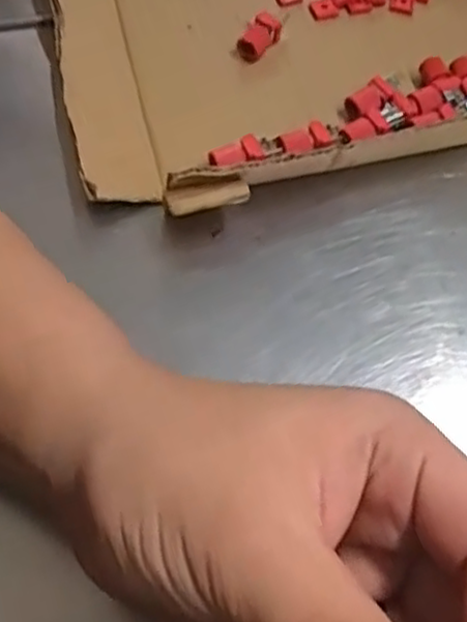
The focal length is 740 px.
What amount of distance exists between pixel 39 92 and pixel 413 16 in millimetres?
224

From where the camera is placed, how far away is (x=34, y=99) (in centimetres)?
44.7

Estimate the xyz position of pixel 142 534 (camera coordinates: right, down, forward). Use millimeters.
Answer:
(-19, 48, 175)

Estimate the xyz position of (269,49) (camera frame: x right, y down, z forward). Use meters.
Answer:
(0.019, -0.138, 0.376)

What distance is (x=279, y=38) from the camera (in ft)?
1.24

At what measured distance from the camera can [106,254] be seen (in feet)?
1.08

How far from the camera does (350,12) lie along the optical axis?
1.289ft

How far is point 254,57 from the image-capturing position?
37.3 centimetres

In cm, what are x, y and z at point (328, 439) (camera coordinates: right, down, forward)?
(2.4, 3.1, 18.5)

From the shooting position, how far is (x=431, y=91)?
0.35m

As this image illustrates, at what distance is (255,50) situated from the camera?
371 mm

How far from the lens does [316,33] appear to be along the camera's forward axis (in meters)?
0.39

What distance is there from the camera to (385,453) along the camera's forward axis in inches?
7.13

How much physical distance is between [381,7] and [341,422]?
0.30 meters
